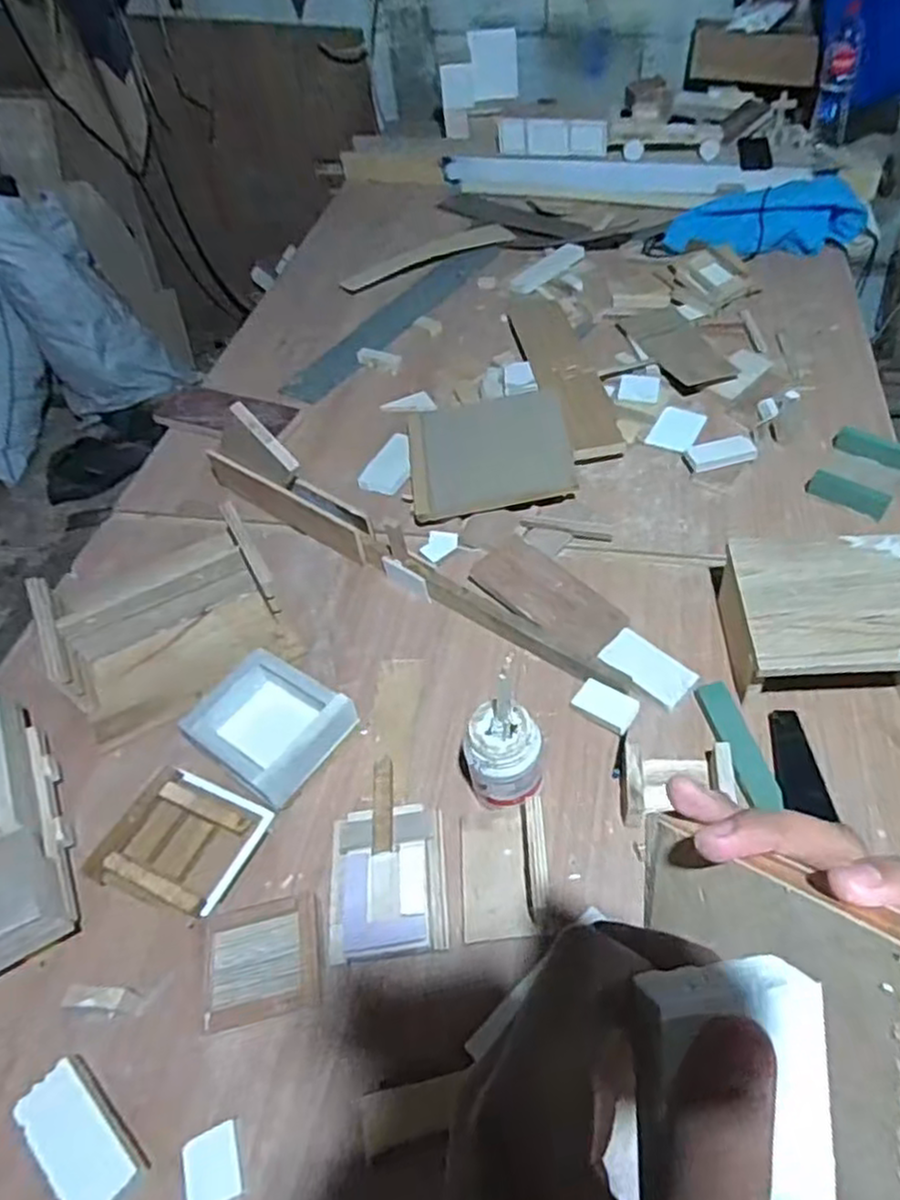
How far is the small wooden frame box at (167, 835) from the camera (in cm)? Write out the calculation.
Edge pixels: (218, 785), (139, 899)
Actual span ~ 14.3 cm
Span in the image = sqrt((218 - 139)**2 + (899 - 785)**2) = 139 px
Focal length ~ 710 px
Distance = focal length * actual span / span in the image = 710 * 14.3 / 139 = 73.0 cm
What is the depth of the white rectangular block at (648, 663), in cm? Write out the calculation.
Edge pixels: (610, 640), (688, 695)
Actual span ~ 11.7 cm
Span in the image = sqrt((688 - 610)**2 + (695 - 640)**2) = 95 px
Distance = focal length * actual span / span in the image = 710 * 11.7 / 95 = 87.4 cm
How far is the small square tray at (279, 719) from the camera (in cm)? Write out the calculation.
Edge pixels: (311, 676), (227, 769)
Actual span ~ 14.2 cm
Span in the image = sqrt((311 - 227)**2 + (769 - 676)**2) = 125 px
Distance = focal length * actual span / span in the image = 710 * 14.2 / 125 = 80.7 cm
